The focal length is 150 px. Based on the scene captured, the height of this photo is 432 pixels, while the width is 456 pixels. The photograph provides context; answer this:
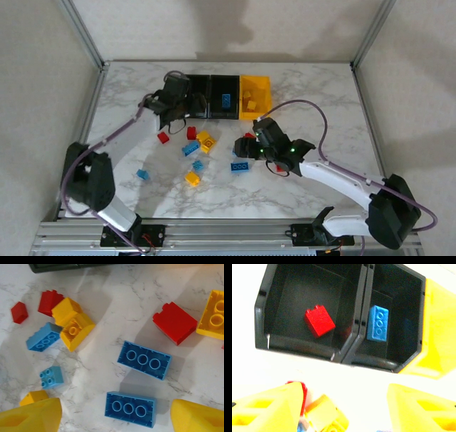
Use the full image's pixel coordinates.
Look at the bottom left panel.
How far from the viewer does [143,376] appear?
207mm

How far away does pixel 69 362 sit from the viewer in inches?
10.49

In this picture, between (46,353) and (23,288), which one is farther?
(23,288)

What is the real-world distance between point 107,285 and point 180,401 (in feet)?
0.745

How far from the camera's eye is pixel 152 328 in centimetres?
21.2

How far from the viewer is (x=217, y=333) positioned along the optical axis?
158mm

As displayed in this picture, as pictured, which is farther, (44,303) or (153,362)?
(44,303)

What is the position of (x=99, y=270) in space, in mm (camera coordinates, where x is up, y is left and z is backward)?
(139, 22, -269)

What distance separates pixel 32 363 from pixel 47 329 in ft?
0.315

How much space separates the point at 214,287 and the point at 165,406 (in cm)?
16.2

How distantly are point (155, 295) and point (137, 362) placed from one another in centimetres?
10.1

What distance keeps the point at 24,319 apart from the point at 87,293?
168 mm

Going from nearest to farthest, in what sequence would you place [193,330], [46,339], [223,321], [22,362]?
[223,321], [193,330], [46,339], [22,362]

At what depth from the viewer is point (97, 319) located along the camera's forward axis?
255 millimetres

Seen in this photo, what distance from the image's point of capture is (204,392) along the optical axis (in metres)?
0.173

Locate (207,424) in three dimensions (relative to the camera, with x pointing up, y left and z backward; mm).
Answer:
(-32, -39, -61)

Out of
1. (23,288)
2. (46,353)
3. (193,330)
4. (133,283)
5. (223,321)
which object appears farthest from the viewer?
(23,288)

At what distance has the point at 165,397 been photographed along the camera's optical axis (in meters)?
0.190

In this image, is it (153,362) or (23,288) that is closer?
(153,362)

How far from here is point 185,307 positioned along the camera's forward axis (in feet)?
0.643

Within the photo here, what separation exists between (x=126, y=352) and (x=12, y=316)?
28.6cm

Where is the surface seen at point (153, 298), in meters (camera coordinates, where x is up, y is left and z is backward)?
(0.072, -0.061, -0.217)

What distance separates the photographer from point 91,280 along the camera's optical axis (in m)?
0.273
